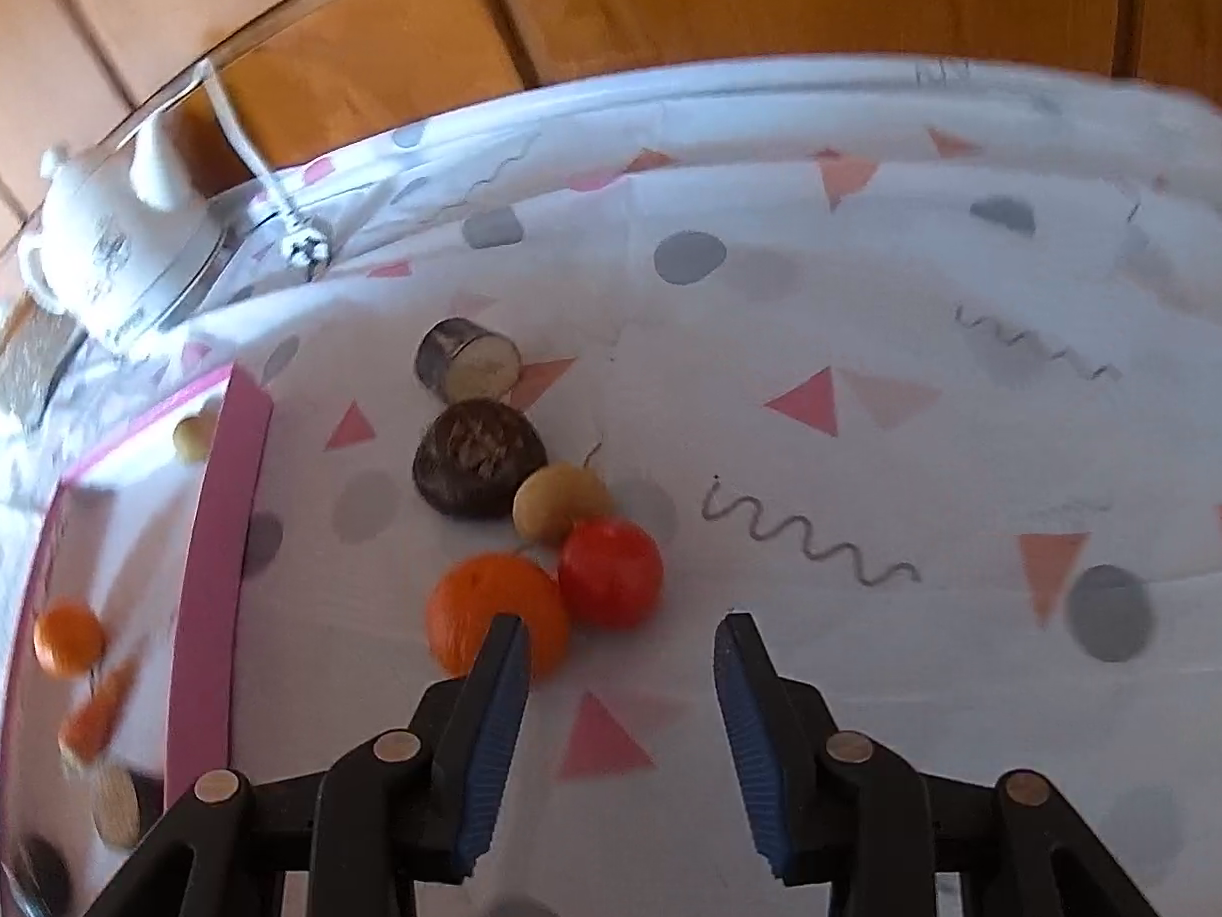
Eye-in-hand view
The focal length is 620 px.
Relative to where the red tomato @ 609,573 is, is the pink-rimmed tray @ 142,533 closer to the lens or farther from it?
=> farther
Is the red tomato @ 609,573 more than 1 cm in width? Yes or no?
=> yes
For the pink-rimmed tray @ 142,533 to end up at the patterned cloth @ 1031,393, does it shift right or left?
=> right
